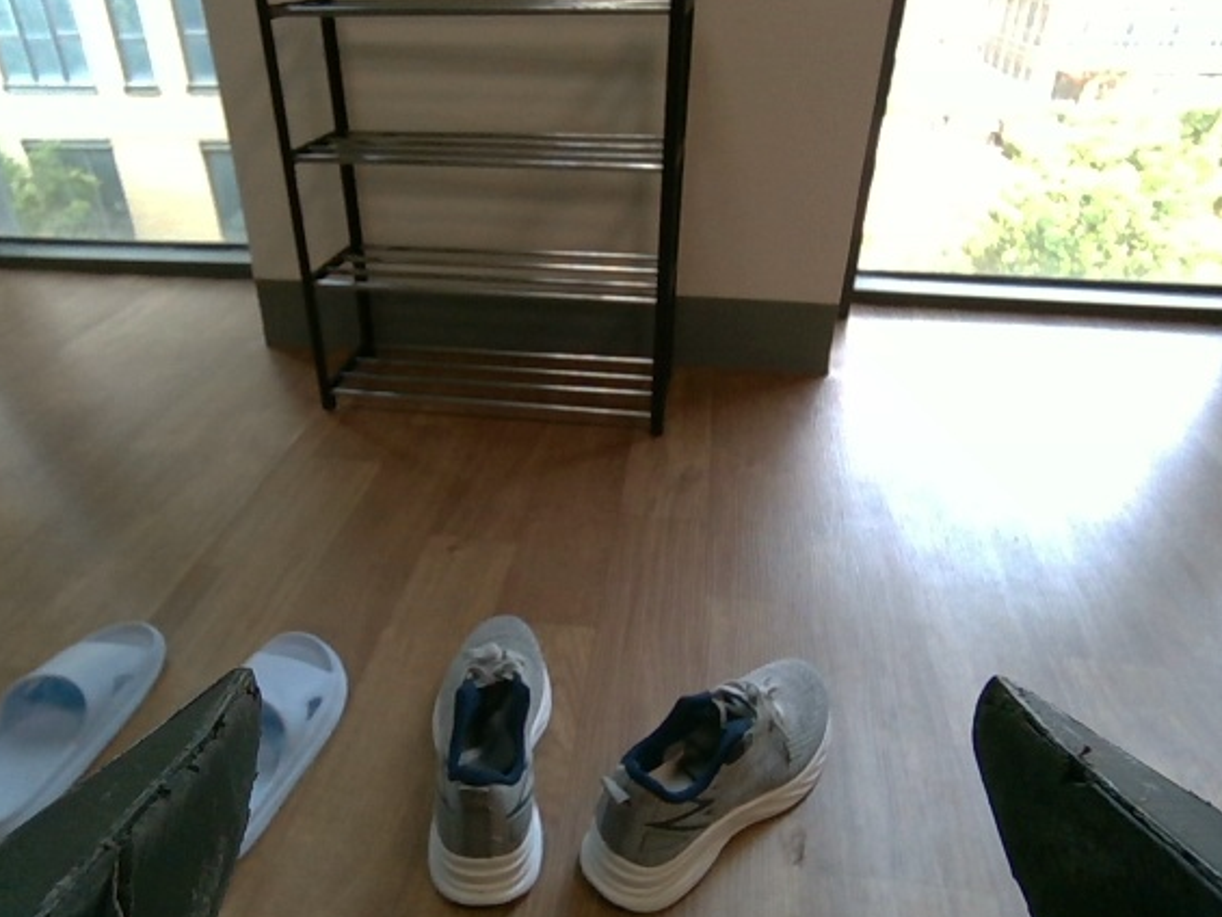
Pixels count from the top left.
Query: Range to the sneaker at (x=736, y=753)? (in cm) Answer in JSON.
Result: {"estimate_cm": 62.1}
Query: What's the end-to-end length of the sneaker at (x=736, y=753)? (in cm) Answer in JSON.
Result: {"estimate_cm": 25.2}
